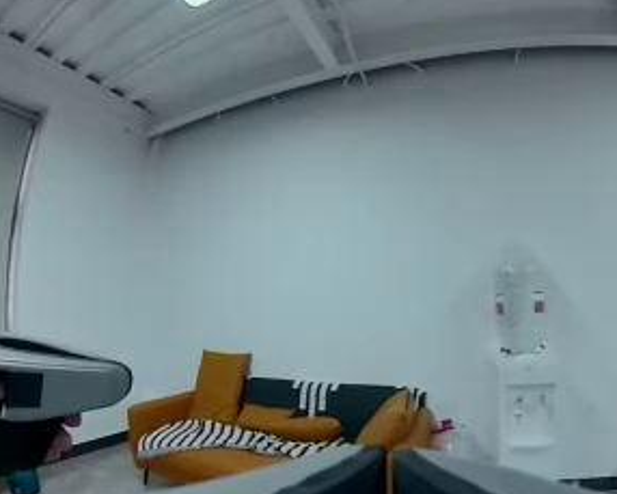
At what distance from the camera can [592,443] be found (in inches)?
45.59

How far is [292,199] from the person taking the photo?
2338mm

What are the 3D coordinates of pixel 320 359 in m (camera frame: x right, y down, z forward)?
(0.061, 0.715, 2.025)

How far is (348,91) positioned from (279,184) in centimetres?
83.9

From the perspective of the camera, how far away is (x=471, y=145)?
181.0cm

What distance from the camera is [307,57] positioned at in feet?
7.51

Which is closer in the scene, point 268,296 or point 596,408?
point 596,408

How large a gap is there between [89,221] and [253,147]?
4.919 ft

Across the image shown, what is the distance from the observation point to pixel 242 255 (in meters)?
2.46

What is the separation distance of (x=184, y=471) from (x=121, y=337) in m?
1.61

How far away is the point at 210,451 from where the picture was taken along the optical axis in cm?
157.4

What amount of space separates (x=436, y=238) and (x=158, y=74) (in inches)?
98.76

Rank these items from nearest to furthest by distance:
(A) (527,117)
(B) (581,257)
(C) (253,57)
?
(B) (581,257), (A) (527,117), (C) (253,57)

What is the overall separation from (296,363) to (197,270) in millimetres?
1142

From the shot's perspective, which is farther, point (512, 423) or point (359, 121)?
point (359, 121)

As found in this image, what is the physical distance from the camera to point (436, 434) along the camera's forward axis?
1.43 m

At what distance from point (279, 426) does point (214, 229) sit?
5.154 ft

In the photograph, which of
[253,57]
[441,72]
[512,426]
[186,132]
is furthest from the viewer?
[186,132]

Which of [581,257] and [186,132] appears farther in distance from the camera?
[186,132]

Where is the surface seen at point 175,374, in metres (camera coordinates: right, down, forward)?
(-1.141, 1.029, 2.610)

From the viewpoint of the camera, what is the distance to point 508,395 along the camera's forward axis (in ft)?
4.00

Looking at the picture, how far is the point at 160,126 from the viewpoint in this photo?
9.815 feet

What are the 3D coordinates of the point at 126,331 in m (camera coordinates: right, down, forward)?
(-1.661, 0.711, 2.811)
